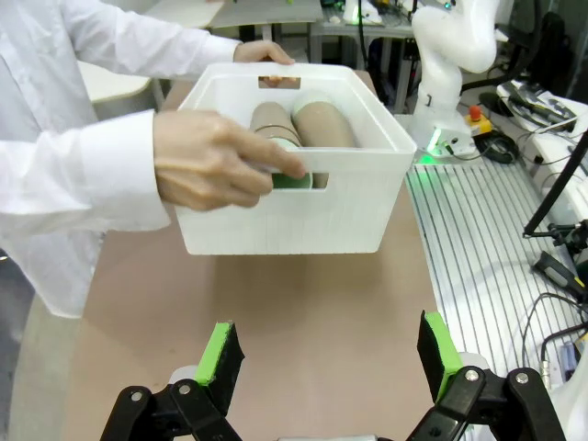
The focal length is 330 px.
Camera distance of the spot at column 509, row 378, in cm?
Around 7.9 cm.

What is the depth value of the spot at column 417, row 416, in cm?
39.0 cm from the camera.

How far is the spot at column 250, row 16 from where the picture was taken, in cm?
The spot at column 250, row 16 sits about 161.0 cm away.

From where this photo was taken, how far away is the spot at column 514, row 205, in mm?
795 mm or so.

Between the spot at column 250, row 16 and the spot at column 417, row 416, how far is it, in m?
Around 1.934 m.

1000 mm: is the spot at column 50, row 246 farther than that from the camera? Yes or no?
No

